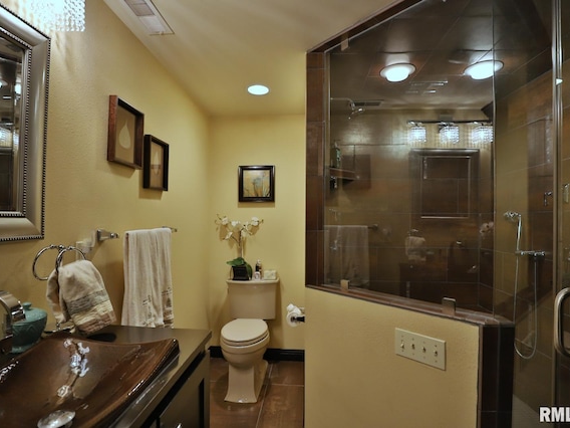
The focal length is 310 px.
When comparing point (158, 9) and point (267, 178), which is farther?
point (267, 178)

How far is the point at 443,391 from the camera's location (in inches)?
50.3

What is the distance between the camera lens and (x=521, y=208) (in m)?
1.33

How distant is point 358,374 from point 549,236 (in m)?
1.05

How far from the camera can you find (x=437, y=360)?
4.21 feet

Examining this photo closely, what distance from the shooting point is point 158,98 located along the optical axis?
191 cm

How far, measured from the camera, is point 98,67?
136 cm

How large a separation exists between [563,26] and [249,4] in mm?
1324

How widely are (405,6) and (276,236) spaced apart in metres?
1.97

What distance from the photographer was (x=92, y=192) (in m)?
1.34

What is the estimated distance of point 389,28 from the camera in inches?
63.4

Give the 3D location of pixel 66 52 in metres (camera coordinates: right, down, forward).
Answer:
(-0.85, -0.62, 1.17)

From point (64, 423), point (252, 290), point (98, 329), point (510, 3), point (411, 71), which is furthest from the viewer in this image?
point (252, 290)

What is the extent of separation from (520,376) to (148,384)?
135 centimetres

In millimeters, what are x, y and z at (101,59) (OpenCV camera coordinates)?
(-834, -701, 1377)

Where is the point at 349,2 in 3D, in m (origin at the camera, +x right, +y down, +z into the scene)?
(0.31, -1.00, 1.45)

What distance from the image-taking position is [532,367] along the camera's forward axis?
4.04 feet

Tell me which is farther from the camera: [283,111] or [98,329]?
[283,111]

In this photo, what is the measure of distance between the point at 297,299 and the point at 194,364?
189 cm

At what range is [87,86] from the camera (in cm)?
130

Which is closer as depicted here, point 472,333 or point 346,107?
point 472,333

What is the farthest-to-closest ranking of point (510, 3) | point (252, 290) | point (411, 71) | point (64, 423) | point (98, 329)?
point (252, 290) → point (411, 71) → point (510, 3) → point (98, 329) → point (64, 423)

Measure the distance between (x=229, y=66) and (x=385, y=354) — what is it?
1908 millimetres
